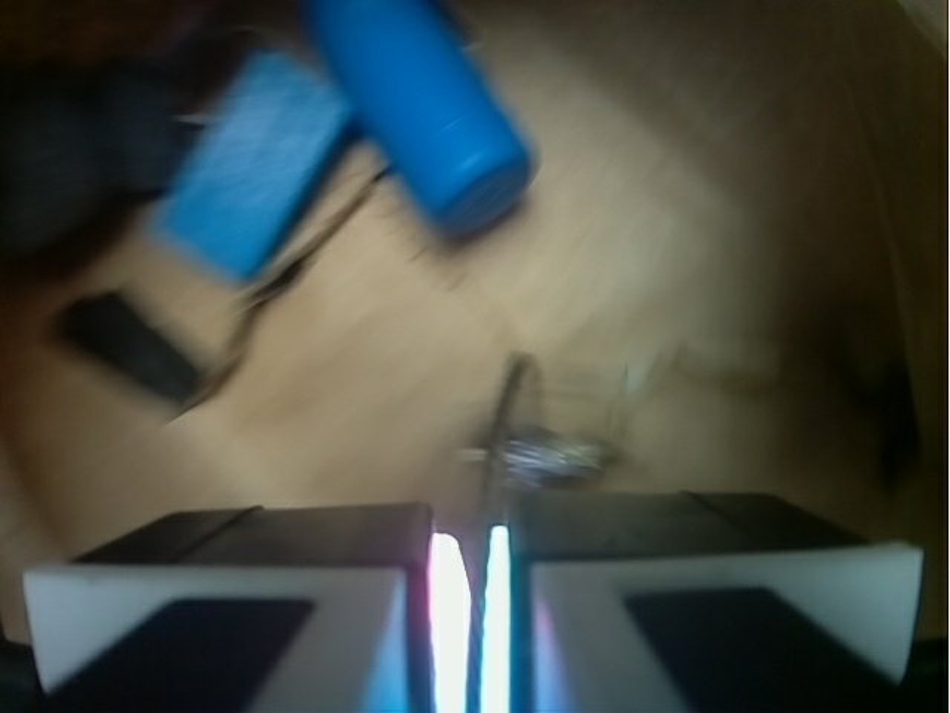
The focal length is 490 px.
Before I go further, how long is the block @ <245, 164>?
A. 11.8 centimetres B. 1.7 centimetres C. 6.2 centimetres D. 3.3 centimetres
C
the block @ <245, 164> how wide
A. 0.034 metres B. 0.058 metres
A
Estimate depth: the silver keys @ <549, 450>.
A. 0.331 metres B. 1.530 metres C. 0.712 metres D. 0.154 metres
D
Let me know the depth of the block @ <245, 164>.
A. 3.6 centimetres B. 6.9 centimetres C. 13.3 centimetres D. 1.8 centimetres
C
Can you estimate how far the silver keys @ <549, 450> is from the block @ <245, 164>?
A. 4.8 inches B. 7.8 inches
A
